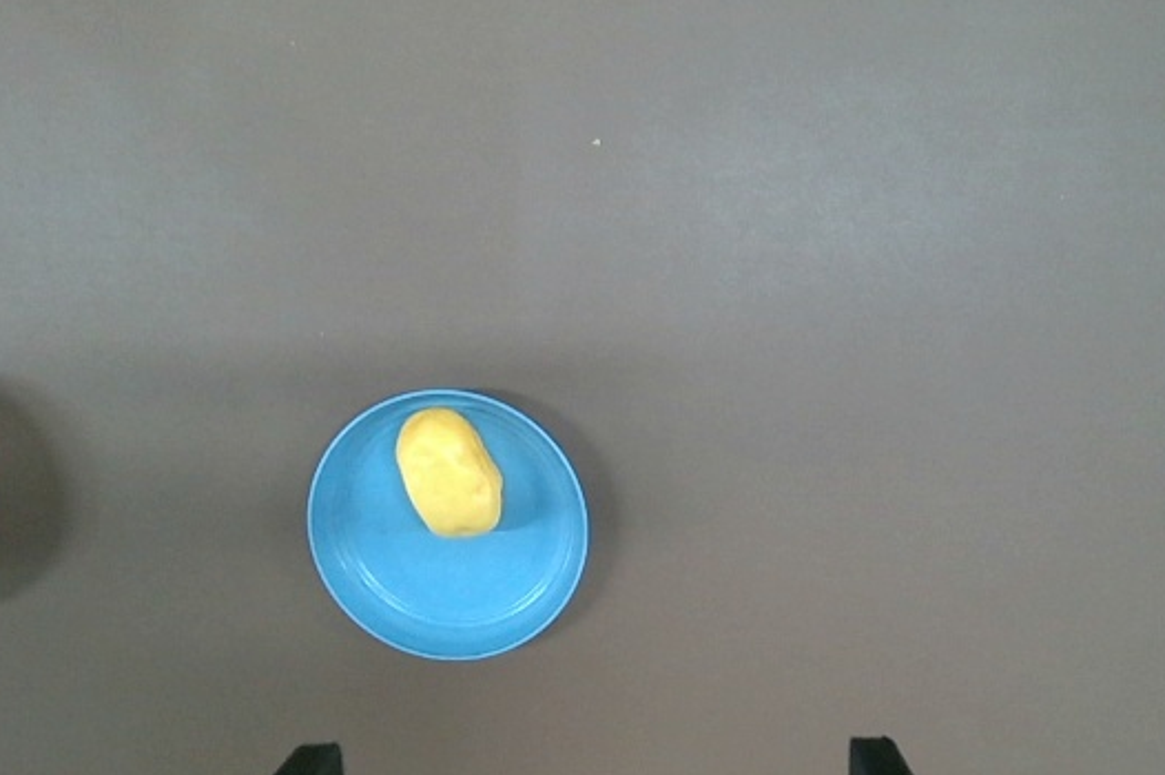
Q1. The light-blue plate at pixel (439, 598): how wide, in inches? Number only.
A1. 7.7

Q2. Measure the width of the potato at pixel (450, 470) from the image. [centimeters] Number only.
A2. 5.8

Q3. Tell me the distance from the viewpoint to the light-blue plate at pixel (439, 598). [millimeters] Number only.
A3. 629

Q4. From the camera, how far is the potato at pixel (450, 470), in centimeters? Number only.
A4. 55.9

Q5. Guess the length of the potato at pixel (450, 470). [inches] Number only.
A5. 3.6

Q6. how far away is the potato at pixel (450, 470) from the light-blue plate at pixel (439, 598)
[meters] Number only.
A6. 0.122

